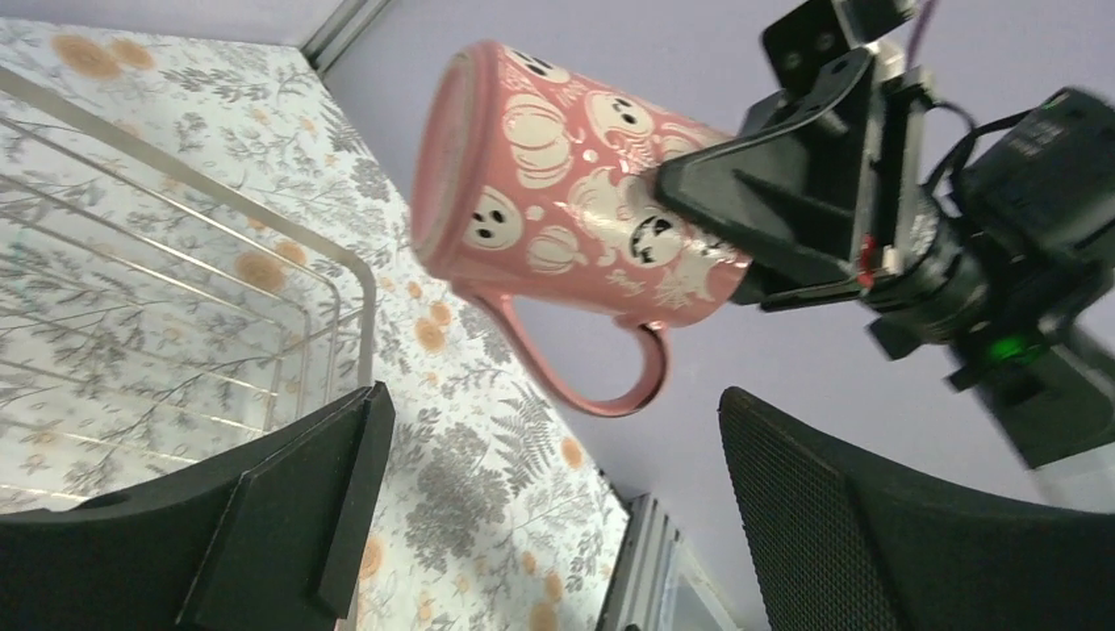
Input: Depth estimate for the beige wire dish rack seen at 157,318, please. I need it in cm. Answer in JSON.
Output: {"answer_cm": 38.1}
